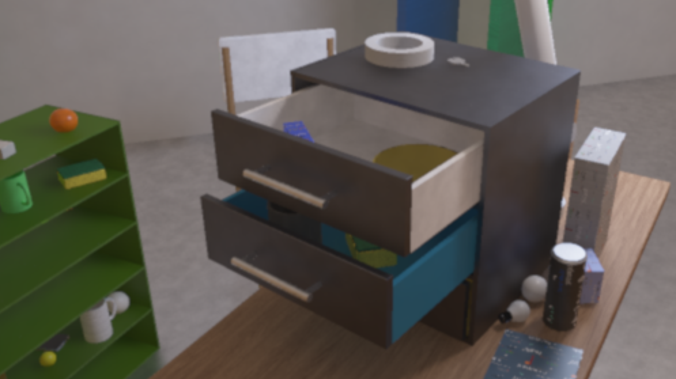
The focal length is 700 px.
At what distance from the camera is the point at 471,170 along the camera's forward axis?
90.2 centimetres

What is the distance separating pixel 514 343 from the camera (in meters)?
1.031

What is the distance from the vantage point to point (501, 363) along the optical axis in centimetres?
99.5

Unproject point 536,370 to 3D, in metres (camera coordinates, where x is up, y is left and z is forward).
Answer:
(-0.257, -0.281, 0.979)

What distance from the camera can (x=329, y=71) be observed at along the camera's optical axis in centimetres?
107.5

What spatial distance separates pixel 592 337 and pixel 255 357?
1.671 ft

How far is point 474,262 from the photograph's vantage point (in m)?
0.995

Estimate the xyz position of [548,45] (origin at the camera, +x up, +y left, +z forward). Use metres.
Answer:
(0.251, -0.367, 1.191)

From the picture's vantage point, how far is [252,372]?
1019mm

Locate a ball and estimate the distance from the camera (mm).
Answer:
(535,288), 1109 mm

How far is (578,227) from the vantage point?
3.785ft

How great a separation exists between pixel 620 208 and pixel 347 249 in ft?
2.154

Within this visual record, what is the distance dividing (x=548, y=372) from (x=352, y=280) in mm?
339

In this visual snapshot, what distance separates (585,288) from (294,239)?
20.15 inches

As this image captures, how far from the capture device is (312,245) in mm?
881
